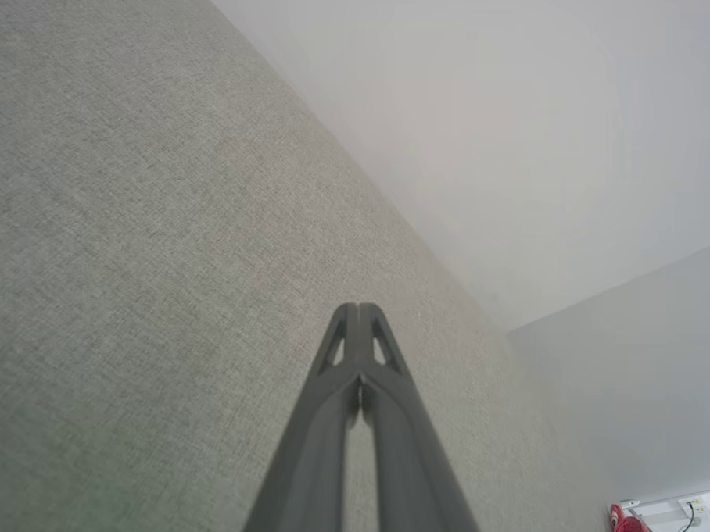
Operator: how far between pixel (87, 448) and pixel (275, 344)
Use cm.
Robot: My estimate is 9.1 cm.
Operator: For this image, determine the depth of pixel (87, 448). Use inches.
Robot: The depth is 5.3 in.
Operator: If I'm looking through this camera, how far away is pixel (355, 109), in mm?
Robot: 631 mm from the camera.
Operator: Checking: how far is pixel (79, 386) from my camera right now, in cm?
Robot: It's roughly 14.0 cm from the lens.
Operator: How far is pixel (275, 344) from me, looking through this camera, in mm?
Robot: Maybe 207 mm.
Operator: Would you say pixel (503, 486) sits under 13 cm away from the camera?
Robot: No.
